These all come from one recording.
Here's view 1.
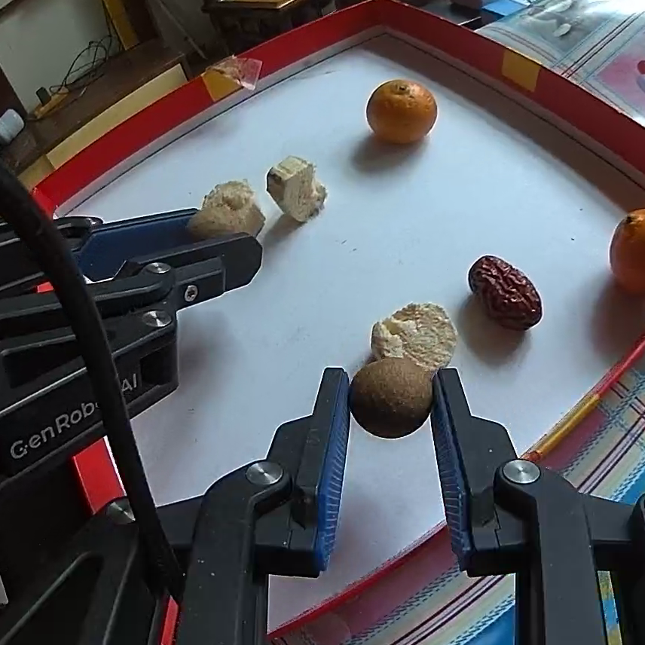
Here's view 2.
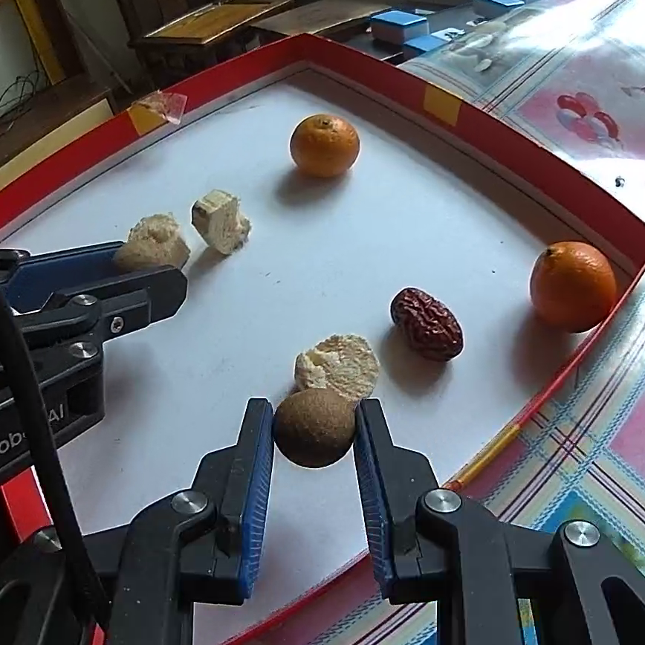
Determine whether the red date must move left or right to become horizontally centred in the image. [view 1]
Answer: Left
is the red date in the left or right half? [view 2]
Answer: Right
